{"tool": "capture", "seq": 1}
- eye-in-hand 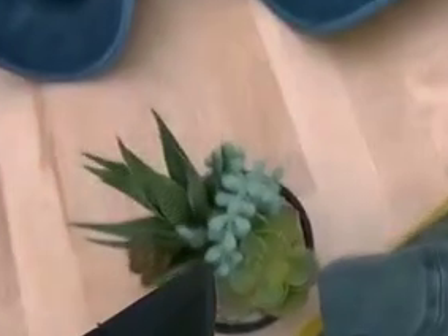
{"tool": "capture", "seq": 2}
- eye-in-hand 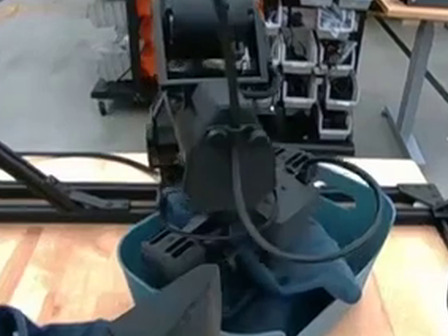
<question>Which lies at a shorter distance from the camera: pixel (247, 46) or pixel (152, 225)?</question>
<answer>pixel (247, 46)</answer>
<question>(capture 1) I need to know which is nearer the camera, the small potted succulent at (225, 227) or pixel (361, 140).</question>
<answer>the small potted succulent at (225, 227)</answer>
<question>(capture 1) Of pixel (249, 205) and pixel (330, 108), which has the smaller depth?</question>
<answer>pixel (249, 205)</answer>
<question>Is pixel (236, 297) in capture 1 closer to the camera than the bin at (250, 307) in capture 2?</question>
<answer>yes</answer>
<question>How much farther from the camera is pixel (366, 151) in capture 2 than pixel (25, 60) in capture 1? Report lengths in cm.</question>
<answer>209.7 cm</answer>
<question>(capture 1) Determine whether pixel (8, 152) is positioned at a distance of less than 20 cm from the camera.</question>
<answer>no</answer>
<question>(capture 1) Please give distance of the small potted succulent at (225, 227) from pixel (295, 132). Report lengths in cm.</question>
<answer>approx. 14.9 cm</answer>
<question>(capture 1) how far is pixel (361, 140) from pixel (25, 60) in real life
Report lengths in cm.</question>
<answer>approx. 27.6 cm</answer>
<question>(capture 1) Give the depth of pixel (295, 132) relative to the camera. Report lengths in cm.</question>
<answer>approx. 39.5 cm</answer>
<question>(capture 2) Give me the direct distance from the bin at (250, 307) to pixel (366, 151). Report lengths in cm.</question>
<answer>approx. 219.1 cm</answer>
